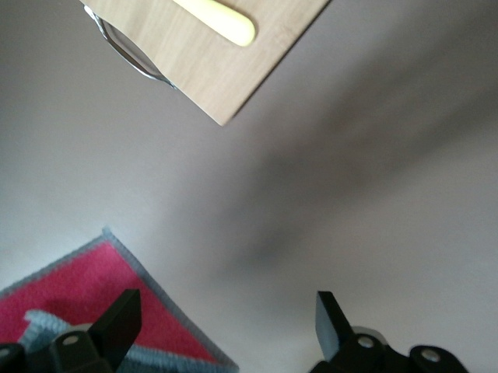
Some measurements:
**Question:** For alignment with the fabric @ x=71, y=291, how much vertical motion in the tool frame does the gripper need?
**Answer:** 0.3 centimeters up

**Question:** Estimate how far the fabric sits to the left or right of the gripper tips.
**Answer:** 8.7 centimeters to the left

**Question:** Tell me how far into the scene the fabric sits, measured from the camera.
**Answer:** roughly 16.3 centimeters

